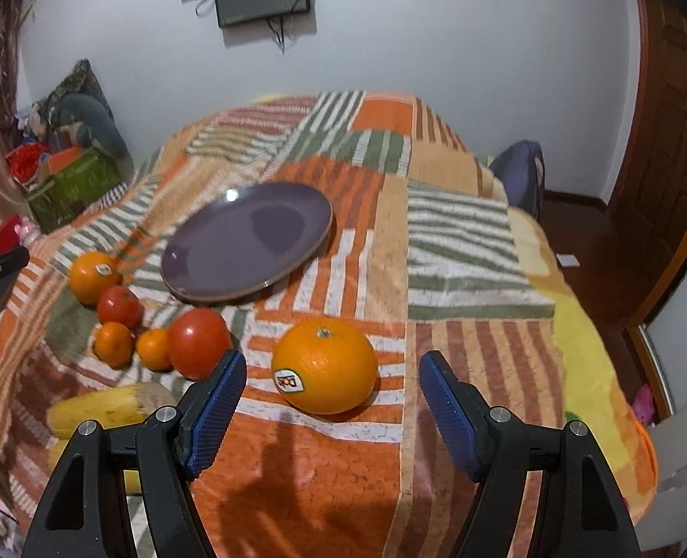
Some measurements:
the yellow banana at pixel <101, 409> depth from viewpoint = 127 mm
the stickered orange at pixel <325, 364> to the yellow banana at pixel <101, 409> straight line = 153 mm
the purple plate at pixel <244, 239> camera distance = 304 mm
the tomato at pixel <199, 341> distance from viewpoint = 167 mm
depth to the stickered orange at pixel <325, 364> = 149 mm
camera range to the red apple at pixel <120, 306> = 207 mm
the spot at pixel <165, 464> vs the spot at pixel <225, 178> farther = The spot at pixel <225, 178>
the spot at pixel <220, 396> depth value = 80 mm
